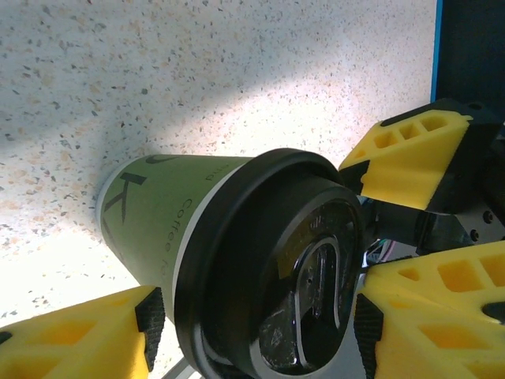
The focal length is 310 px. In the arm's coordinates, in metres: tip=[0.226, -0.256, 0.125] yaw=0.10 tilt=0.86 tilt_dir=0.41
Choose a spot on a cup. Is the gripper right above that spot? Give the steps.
Cup: at (158, 230)
Spot straight below the gripper: (256, 301)
Gap right in the image ≈ -0.009 m
Gap up in the image ≈ 0.016 m
Image right, in the arm's axes = (cos(yaw), sin(yaw)) = (cos(0.10), sin(0.10)) = (0.995, 0.100)
Image up, in the arm's axes = (-sin(yaw), cos(yaw)) = (-0.100, 0.995)
Move = gap right · image right + gap up · image up = -0.009 · (0.995, 0.100) + 0.016 · (-0.100, 0.995) = (-0.011, 0.015) m
Goal = tip + move = (0.226, -0.256) + (-0.011, 0.015) = (0.215, -0.241) m
Length of the move = √((-0.011)² + 0.015²) = 0.019 m
Lined up (within 0.02 m)? 0.019 < 0.02, so yes
